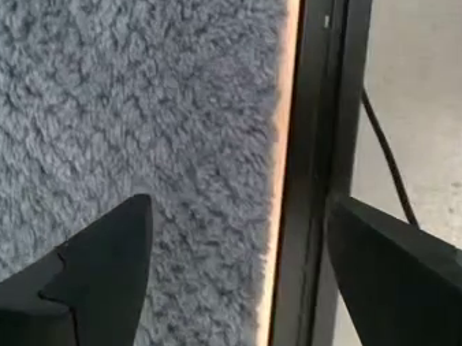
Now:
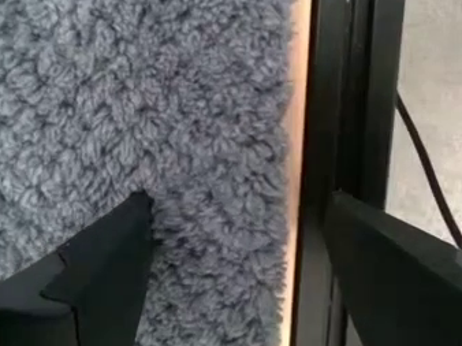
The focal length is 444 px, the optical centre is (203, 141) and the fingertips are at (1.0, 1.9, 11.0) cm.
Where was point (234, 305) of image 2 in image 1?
[232, 265]
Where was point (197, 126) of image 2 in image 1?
[208, 117]
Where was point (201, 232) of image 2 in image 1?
[209, 203]
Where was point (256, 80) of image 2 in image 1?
[256, 83]
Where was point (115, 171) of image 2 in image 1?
[133, 150]
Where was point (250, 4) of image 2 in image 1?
[254, 26]
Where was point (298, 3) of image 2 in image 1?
[288, 28]
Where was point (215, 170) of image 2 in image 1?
[222, 151]
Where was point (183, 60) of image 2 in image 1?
[198, 65]
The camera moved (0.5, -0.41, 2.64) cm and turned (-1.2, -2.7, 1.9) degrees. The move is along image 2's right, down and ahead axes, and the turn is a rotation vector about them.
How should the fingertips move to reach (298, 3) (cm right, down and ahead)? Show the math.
Match in image 1: (288, 28)
Lens distortion: too large to triangulate
Estimated depth ≈ 9.5 cm
Right of the camera = (x - centre x) * depth / focal length = (298 - 203) * 9.5 / 444 = 2.0 cm
Down from the camera = (y - centre y) * depth / focal length = (3 - 141) * 9.5 / 444 = -3.0 cm
From the fingertips = (right, down, depth) - fingertips = (2.0, -3.0, 9.5) - (1.0, 1.9, 11.0) = (1.0, -4.9, -1.5) cm
Between the fingers? no
